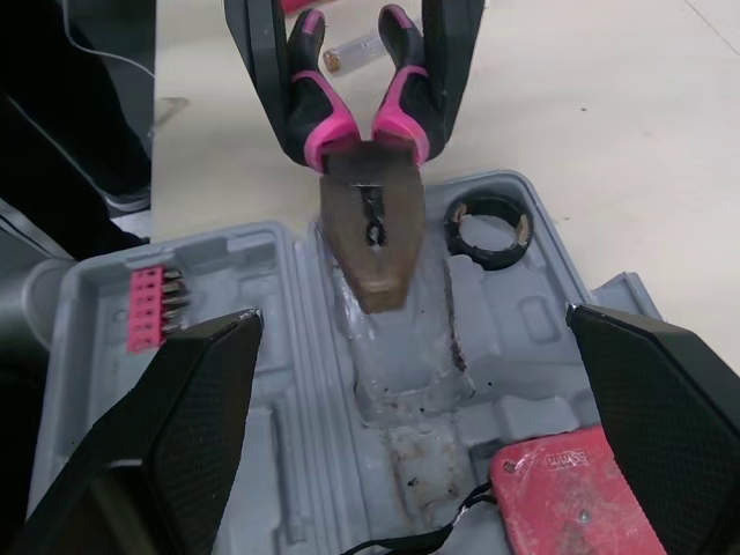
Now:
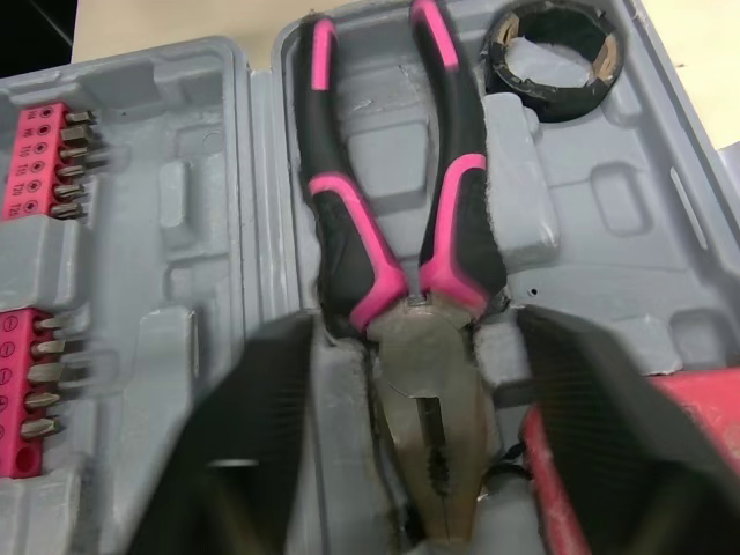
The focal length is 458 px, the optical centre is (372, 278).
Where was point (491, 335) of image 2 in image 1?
[465, 414]
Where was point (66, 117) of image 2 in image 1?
[164, 275]
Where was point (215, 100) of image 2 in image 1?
[266, 258]
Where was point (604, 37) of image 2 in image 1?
[519, 216]
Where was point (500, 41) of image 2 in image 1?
[455, 220]
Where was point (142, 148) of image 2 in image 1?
[217, 294]
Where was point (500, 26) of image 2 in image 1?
[454, 210]
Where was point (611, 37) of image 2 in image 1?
[523, 217]
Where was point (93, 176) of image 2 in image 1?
[183, 315]
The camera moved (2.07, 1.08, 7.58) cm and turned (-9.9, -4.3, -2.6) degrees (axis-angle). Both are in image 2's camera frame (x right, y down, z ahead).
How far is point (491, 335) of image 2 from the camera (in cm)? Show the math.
Same point in image 1: (465, 414)
Lens distortion: small
Corrected for the turn = (465, 414) rotated by (9.9, 4.3, 2.6) degrees = (493, 338)
Disparity in y = 338 - 335 = 3 px, too small to triangulate
Depth: about 12.0 cm
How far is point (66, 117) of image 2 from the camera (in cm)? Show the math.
Same point in image 1: (164, 275)
Lens distortion: small
Corrected for the turn = (164, 275) rotated by (9.9, 4.3, 2.6) degrees = (203, 188)
Disparity in x = 203 - 66 = 137 px
Pixels from centre = 203 - 372 = -169 px
Depth = (focal length * move right - pixels from centre * move ahead) / disparity = (458 * 2.07 - (-169) * 7.58) / 137 = (948.06 - (-1281.02)) / 137 = 2229.08 / 137 = 16.3 cm
